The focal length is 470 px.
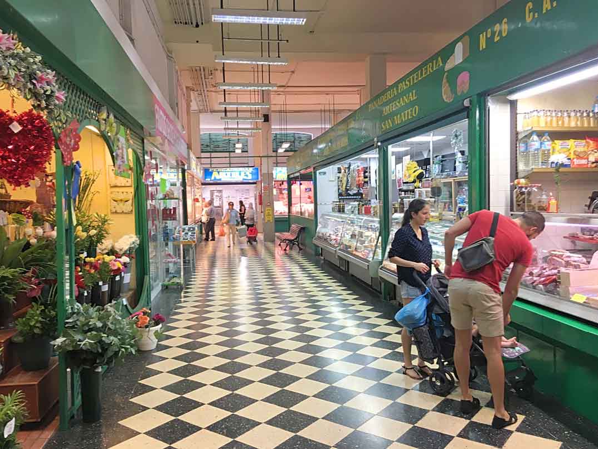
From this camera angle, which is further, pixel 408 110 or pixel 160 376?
pixel 408 110

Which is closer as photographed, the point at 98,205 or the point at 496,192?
the point at 496,192

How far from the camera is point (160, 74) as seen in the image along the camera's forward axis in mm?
9029

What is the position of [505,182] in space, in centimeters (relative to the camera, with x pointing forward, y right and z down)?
(421, 187, -38)

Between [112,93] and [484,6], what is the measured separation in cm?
818

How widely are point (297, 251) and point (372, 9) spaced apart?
23.3 ft

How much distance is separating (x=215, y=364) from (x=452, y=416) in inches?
87.4

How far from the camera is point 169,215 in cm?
852

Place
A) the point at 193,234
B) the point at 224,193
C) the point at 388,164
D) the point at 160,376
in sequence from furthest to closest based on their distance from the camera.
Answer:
1. the point at 224,193
2. the point at 193,234
3. the point at 388,164
4. the point at 160,376

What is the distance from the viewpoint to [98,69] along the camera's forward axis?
377 centimetres

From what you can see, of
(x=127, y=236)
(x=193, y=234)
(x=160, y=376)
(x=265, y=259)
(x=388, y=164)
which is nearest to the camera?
(x=160, y=376)

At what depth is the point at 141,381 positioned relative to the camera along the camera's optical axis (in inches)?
159

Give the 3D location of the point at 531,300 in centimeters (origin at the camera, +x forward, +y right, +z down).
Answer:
(363, 181, 59)

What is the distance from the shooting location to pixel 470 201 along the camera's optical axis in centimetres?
444

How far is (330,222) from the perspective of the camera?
11086 mm

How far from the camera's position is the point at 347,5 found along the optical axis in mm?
9305

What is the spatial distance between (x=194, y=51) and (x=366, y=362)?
855cm

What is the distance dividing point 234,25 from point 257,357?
7909 millimetres

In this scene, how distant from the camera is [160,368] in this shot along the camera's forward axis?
4374 mm

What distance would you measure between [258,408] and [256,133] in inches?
756

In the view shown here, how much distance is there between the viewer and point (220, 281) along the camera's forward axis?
908 centimetres

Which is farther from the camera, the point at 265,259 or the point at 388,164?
the point at 265,259

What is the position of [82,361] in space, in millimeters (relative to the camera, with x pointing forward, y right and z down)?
(3194, -1483, 940)
